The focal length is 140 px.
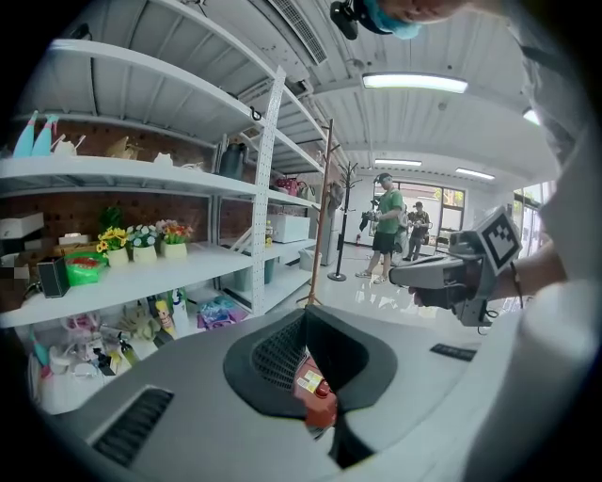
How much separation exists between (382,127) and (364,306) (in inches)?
130.23

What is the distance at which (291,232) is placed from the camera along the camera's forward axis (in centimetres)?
132.4

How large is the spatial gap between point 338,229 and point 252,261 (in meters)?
2.216

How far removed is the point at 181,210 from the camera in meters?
0.911

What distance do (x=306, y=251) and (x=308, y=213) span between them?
40.62 inches

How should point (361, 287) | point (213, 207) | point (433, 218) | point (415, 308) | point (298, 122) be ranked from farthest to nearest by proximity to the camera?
point (433, 218)
point (361, 287)
point (415, 308)
point (298, 122)
point (213, 207)

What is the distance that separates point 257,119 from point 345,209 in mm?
1644

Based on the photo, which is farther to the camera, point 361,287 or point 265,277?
point 361,287

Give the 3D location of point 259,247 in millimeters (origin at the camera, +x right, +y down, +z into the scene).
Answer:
(-280, 37, 866)

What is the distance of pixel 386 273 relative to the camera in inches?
86.57

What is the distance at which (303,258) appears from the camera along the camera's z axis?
1896 mm

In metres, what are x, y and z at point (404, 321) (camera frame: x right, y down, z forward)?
(1.012, 0.806, 1.138)

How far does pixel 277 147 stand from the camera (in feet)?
3.477

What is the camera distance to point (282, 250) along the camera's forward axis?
1122mm

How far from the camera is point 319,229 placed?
3.710 feet

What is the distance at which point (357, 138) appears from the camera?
2.862m

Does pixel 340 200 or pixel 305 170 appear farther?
pixel 305 170

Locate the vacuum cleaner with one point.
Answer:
(318, 396)
